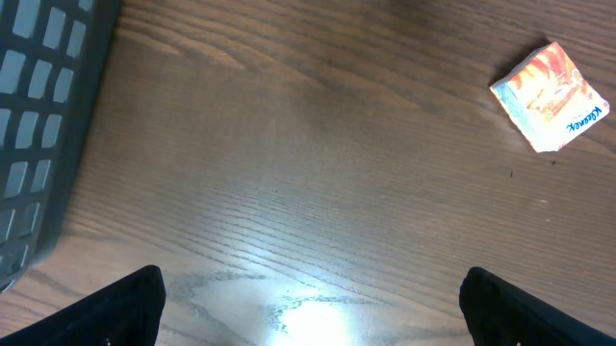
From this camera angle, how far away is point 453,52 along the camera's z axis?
0.913 ft

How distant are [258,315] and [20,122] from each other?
0.799 feet

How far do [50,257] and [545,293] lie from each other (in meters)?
0.478

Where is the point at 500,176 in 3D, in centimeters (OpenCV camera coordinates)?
(17.5, 0.2, 28.5)

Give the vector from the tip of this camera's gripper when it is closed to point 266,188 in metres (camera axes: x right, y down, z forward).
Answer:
(-0.040, -0.020, 0.197)

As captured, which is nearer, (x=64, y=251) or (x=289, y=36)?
(x=289, y=36)

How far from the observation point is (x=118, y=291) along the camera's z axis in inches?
2.99

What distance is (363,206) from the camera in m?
0.291

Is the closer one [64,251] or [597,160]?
[597,160]

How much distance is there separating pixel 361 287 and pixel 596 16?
0.320 metres

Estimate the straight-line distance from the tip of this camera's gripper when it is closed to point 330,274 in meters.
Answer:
0.212

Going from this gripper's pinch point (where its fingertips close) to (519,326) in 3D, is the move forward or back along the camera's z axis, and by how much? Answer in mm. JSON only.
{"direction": "back", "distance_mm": 26}

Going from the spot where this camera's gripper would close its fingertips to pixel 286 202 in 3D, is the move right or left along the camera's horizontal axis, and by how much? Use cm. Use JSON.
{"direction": "left", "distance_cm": 2.1}

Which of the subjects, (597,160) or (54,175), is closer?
(54,175)

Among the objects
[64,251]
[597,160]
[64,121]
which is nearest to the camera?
[64,121]

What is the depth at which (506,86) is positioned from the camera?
0.254 meters

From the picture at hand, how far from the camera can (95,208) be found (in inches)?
11.73

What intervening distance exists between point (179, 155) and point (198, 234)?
0.252 ft

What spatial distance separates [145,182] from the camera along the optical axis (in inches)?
11.60

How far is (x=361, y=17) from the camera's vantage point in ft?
0.912

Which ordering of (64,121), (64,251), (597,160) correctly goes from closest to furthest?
(64,121), (597,160), (64,251)

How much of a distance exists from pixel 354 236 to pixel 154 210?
0.629ft

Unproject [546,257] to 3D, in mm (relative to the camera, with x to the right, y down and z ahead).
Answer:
(221, 78, 290)

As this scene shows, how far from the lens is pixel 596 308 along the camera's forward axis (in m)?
0.291

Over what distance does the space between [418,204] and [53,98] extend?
1.013 feet

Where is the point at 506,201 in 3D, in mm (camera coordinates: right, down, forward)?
(182, 25, 287)

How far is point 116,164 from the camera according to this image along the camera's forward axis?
0.294 meters
